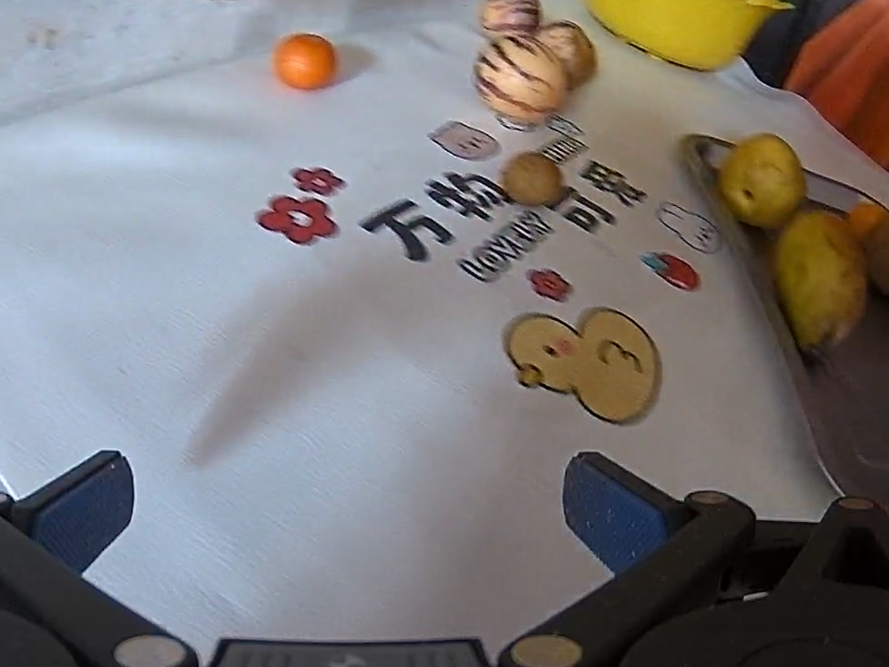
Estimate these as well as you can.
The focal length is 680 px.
Operator: In the picture, would the small orange fruit seen at (303, 58) be moved right or left to get to the yellow bowl seen at (698, 21)?
A. left B. right
Robot: B
Operator: Would you say the small orange fruit seen at (303, 58) is wider than 1.9 in?
A. Yes B. No
Robot: B
